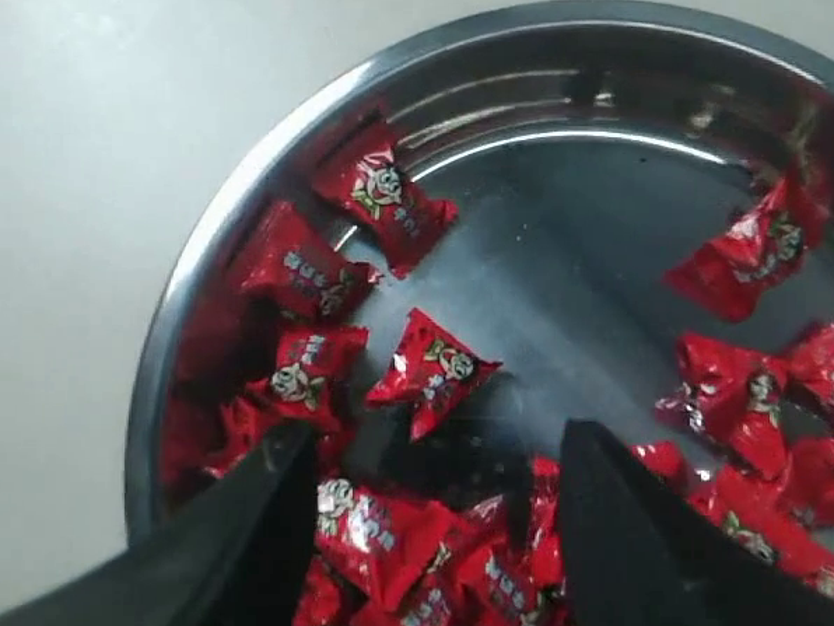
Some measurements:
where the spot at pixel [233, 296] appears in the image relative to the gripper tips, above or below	above
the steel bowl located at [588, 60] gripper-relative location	4.3 centimeters right, then 6.2 centimeters up, then 10.6 centimeters forward
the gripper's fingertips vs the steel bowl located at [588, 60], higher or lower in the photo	lower
